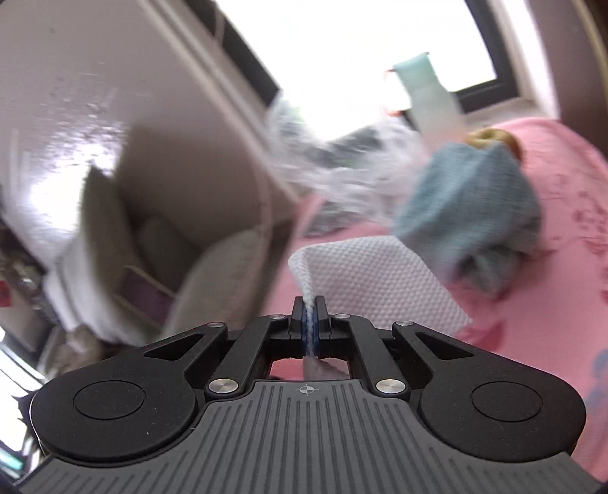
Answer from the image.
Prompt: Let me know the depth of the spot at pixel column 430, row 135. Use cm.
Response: 27.8

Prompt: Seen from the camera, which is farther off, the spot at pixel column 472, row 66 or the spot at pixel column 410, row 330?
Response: spot at pixel column 472, row 66

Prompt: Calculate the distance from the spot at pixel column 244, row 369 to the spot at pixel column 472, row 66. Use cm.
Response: 55.2

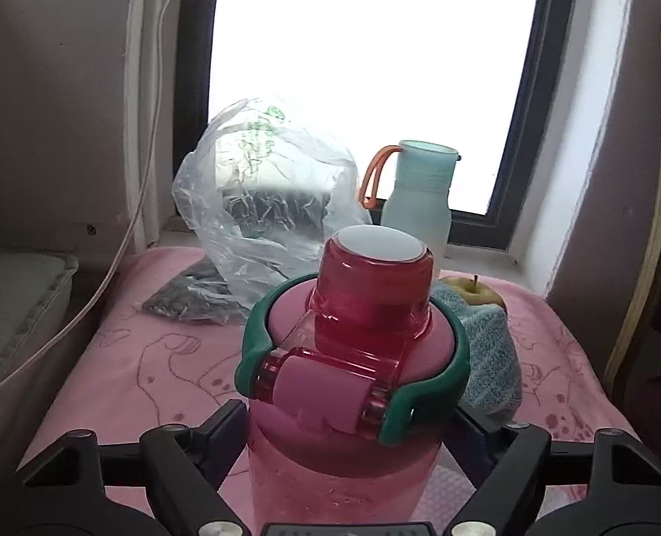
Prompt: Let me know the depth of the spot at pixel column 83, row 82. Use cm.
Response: 37.6

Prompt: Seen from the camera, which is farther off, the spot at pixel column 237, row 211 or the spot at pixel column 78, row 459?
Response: spot at pixel column 237, row 211

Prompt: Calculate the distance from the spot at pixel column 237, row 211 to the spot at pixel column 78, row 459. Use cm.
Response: 27.0

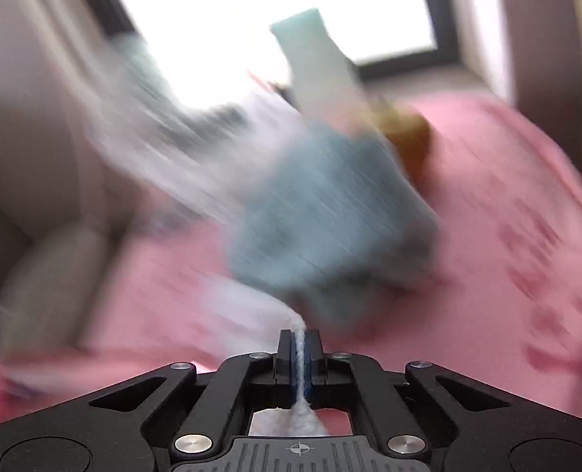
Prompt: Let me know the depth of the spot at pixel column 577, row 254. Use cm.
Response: 18.1

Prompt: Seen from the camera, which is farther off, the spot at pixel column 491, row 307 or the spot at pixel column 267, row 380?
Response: spot at pixel column 491, row 307

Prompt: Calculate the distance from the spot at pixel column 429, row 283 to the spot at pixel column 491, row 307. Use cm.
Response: 4.3

